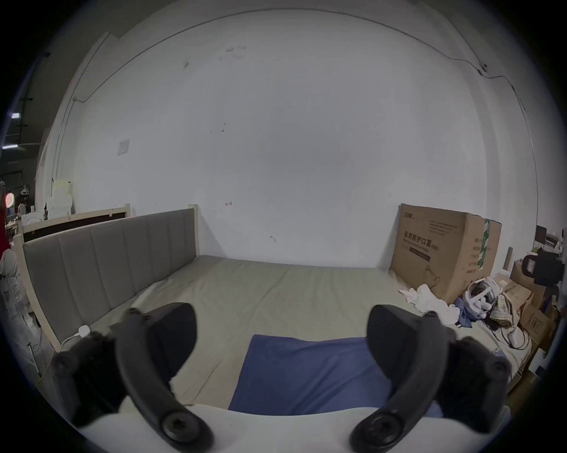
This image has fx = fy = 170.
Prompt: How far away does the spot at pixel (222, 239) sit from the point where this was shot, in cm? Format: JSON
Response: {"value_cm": 119.2}

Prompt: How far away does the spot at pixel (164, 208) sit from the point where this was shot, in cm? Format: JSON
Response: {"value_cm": 118.7}

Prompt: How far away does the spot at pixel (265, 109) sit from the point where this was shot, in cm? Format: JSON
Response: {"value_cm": 100.2}

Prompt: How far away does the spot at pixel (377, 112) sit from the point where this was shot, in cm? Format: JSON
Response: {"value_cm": 93.1}

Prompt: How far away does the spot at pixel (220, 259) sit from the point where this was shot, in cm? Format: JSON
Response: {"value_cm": 114.2}

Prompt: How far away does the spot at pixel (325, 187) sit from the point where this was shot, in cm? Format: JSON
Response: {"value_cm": 107.5}

